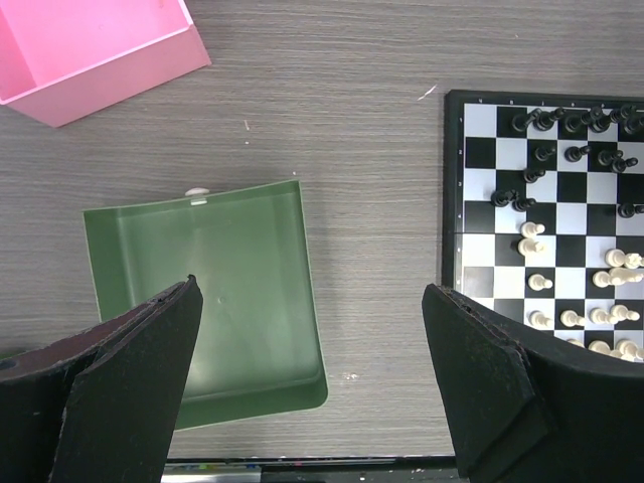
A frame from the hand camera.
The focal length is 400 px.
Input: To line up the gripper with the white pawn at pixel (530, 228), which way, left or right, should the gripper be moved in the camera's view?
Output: right
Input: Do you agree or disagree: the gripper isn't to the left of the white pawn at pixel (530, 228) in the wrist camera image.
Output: disagree
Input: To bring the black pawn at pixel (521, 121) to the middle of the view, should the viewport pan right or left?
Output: right
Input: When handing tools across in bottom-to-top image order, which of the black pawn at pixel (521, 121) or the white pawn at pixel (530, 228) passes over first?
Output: the white pawn
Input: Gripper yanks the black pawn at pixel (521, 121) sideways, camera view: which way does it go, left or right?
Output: left
